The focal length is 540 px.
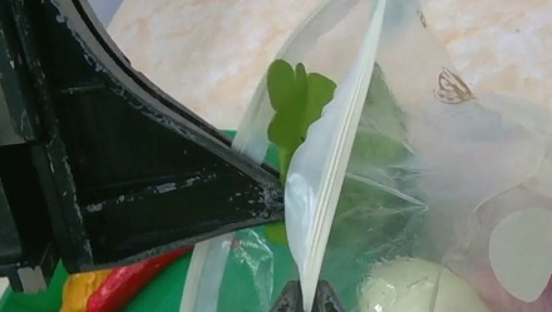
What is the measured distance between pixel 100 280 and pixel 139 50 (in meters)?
0.36

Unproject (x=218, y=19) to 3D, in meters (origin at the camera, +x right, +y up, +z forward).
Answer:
(-0.067, 0.163, 0.686)

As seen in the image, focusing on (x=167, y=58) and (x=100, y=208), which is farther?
(x=167, y=58)

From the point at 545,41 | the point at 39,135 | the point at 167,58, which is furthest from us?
the point at 167,58

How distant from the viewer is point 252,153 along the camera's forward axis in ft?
0.69

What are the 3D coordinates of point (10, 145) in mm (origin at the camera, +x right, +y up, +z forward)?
(-78, 2, 169)

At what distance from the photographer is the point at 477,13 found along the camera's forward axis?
44.6cm

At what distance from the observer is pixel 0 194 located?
16.5 cm

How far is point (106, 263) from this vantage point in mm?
191

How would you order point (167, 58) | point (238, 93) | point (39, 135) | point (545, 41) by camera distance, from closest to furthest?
point (39, 135), point (545, 41), point (238, 93), point (167, 58)

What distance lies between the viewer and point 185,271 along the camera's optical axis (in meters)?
0.48

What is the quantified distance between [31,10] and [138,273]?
35.5 centimetres

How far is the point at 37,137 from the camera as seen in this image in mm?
168

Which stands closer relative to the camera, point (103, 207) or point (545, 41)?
point (103, 207)

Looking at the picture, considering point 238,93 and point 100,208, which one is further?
point 238,93

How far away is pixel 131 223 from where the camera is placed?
0.20 metres

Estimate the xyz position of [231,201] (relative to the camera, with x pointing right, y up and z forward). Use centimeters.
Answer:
(-1.6, -1.7, 20.5)

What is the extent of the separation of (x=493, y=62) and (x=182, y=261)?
0.31 m

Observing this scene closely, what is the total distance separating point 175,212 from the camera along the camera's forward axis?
0.657 ft

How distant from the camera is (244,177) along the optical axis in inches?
8.04

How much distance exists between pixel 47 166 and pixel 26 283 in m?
0.04

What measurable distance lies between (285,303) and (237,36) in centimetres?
54.7
